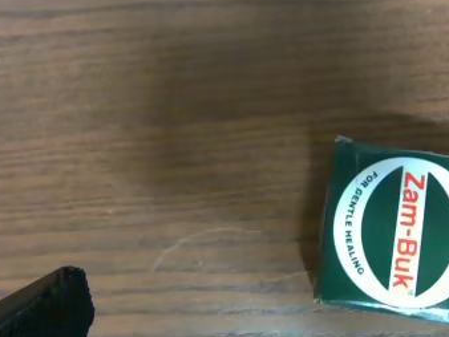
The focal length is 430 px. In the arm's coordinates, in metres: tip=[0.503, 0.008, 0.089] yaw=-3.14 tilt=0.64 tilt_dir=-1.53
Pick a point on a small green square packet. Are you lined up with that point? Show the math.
Small green square packet: at (407, 219)
Spot straight below the gripper: (287, 252)
Error right in the image ≈ 0.045 m
Error up in the image ≈ 0.015 m
Image right, in the arm's axes = (cos(yaw), sin(yaw)) = (cos(-3.14), sin(-3.14)) = (-1.000, -0.002)
Image up, in the arm's axes = (-sin(yaw), cos(yaw)) = (0.002, -1.000)
Move = error right * image right + error up * image up = 0.045 * (-1.000, -0.002) + 0.015 * (0.002, -1.000) = (-0.045, -0.015) m
Target = tip + move = (0.503, 0.008) + (-0.045, -0.015) = (0.458, -0.007) m
Distance to move = sqrt((-0.045)^2 + (-0.015)^2) = 0.047 m
Lined up (within 0.02 m)? 0.047 >= 0.02, so no
